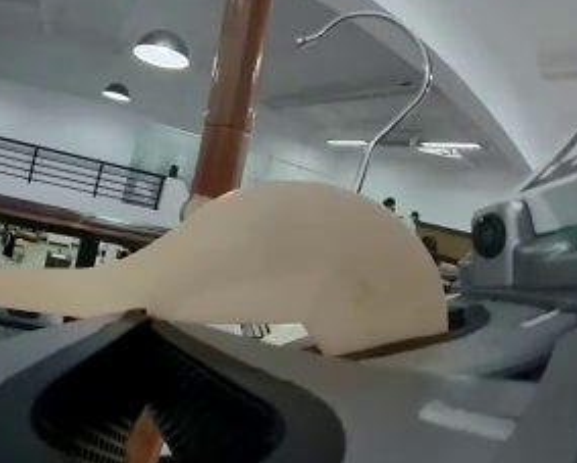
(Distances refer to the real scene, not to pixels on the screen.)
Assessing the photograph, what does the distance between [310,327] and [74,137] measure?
722.2 centimetres

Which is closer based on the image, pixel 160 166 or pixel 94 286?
pixel 94 286

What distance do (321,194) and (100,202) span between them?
7.282 metres

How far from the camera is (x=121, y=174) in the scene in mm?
6208

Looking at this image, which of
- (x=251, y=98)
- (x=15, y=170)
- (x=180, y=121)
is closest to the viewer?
(x=251, y=98)

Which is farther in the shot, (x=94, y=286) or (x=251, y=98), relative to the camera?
(x=251, y=98)

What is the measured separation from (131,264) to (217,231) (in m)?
0.038

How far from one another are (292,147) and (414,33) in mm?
6481

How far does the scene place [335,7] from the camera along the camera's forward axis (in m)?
1.402

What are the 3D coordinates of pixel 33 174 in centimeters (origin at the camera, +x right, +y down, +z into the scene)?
(-537.3, -107.7, 497.4)

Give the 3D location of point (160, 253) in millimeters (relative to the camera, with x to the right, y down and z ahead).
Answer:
(-47, 10, 112)

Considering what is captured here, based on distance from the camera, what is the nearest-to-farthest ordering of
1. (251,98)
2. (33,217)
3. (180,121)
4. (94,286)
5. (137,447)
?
(94,286)
(251,98)
(137,447)
(33,217)
(180,121)

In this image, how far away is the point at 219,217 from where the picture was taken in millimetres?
112

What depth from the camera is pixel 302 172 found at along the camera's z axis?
8.352 m

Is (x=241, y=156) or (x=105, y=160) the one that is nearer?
(x=241, y=156)

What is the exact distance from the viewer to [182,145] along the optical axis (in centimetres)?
696.0

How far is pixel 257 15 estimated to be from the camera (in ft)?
0.600

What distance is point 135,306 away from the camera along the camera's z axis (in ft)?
0.368

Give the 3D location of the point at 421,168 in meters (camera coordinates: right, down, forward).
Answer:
(3.113, -1.335, 7.520)

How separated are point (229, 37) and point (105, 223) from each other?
860 mm

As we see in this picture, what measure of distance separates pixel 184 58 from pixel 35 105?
504.2cm

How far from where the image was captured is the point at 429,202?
7.490 metres

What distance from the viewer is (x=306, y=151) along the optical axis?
26.926ft
